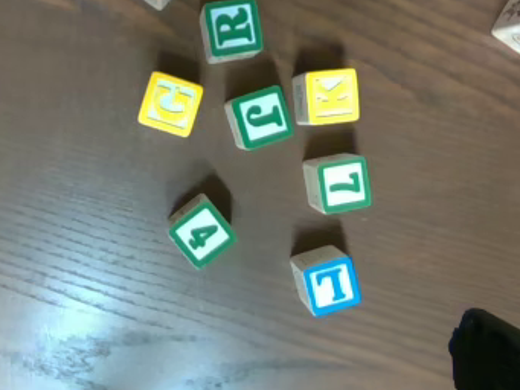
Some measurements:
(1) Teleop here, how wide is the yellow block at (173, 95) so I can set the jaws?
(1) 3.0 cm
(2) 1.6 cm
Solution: (1) 3.0 cm
